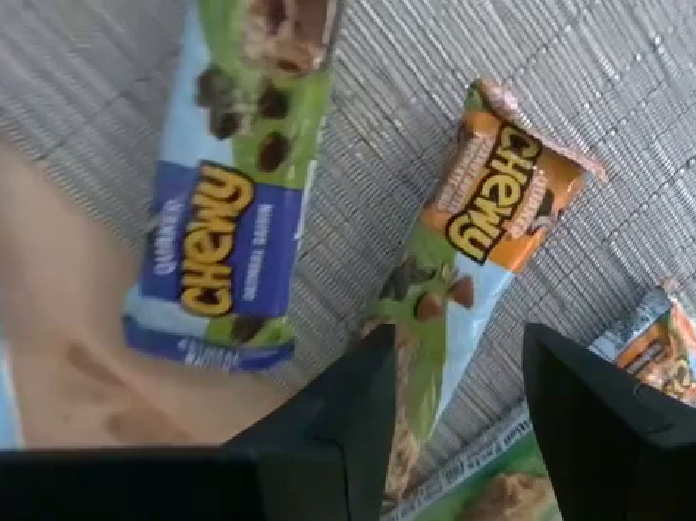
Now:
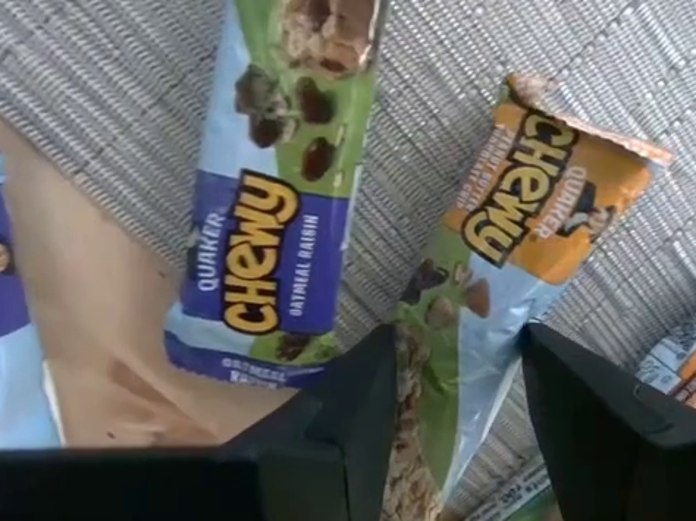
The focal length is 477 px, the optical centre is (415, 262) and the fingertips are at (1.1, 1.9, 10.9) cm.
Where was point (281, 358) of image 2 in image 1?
[235, 341]
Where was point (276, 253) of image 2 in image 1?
[231, 239]
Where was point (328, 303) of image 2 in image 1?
[281, 288]
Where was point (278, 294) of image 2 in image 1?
[232, 278]
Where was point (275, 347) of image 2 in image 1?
[229, 329]
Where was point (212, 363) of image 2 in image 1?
[168, 345]
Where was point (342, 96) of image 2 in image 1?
[297, 94]
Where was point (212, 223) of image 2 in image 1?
[170, 210]
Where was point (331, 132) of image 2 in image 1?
[285, 127]
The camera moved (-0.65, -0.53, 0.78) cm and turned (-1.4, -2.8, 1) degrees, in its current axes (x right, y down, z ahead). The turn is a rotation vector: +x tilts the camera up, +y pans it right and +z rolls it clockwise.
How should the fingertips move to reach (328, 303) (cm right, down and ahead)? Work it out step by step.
Same point in image 1: (281, 288)
Lens distortion: small
With the camera's turn undone = (281, 288) rotated by (1.4, 2.8, -1) degrees = (306, 278)
Shift in y = 278 - 303 = -25 px
Pixels from centre = 278 - 262 = 16 px
Depth = (focal length * move down - pixels from centre * move ahead) / shift = (477 * (-0.53) - 16 * 0.78) / (-25) = (-252.81 - 12.48) / (-25) = -265.29 / (-25) = 10.6 cm
Right of the camera = (x - centre x) * depth / focal length = (328 - 415) * 10.6 / 477 = -1.9 cm
Down from the camera = (y - centre y) * depth / focal length = (303 - 262) * 10.6 / 477 = 0.9 cm
Offset = (right, down, depth) - fingertips = (-1.9, 0.9, 10.6) - (1.1, 1.9, 10.9) = (-3.0, -1.0, -0.3) cm
If I closed now, would that point be between the fingertips? maybe
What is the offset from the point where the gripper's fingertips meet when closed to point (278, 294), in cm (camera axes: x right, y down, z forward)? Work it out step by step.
Same point in image 1: (232, 278)
Lens distortion: small
With the camera's turn undone = (232, 278) rotated by (1.4, 2.8, -1) degrees = (259, 269)
Shift in y = 269 - 294 = -25 px
Pixels from centre = 269 - 262 = 7 px
Depth = (focal length * move down - pixels from centre * move ahead) / shift = (477 * (-0.53) - 7 * 0.78) / (-25) = (-252.81 - 5.46) / (-25) = -258.27 / (-25) = 10.3 cm
Right of the camera = (x - centre x) * depth / focal length = (278 - 415) * 10.3 / 477 = -3.0 cm
Down from the camera = (y - centre y) * depth / focal length = (294 - 262) * 10.3 / 477 = 0.7 cm
Offset = (right, down, depth) - fingertips = (-3.0, 0.7, 10.3) - (1.1, 1.9, 10.9) = (-4.1, -1.2, -0.6) cm
If I closed now, would that point be between the fingertips? maybe
